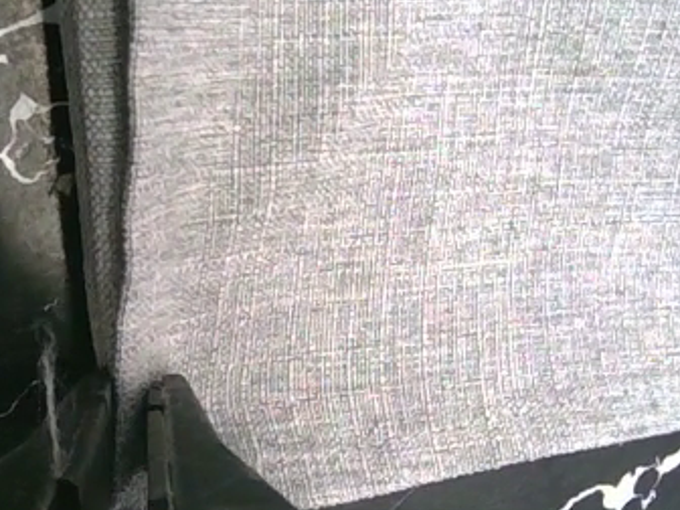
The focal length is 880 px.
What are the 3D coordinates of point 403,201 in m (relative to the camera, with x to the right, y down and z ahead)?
(0.011, -0.010, 0.166)

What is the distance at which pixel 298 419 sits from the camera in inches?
6.48

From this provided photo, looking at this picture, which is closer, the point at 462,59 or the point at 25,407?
the point at 25,407

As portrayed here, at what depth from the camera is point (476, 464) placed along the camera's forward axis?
184 millimetres

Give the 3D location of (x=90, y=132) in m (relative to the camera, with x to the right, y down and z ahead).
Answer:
(-0.039, -0.019, 0.134)

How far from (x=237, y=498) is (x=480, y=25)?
0.11 m

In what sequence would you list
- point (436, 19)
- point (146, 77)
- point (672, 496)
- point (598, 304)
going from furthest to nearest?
point (672, 496) > point (598, 304) > point (436, 19) > point (146, 77)

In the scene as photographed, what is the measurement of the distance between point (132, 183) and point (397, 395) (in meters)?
0.07

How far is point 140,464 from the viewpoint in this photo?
150 mm

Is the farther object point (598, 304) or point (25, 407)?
point (598, 304)

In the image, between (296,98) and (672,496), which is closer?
(296,98)

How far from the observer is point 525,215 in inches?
7.00

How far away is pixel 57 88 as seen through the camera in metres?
0.13

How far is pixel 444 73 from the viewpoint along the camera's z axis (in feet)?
0.54

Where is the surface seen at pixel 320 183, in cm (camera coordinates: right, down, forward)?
(-0.4, -1.3, 15.8)

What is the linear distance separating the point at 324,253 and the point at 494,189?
0.04 m

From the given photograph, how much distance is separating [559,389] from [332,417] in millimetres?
50

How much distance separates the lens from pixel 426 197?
168mm

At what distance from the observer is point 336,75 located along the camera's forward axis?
15.4 centimetres

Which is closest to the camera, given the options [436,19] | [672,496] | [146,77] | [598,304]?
[146,77]

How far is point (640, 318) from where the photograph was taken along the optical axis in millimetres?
195

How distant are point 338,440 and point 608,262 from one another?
6.6cm
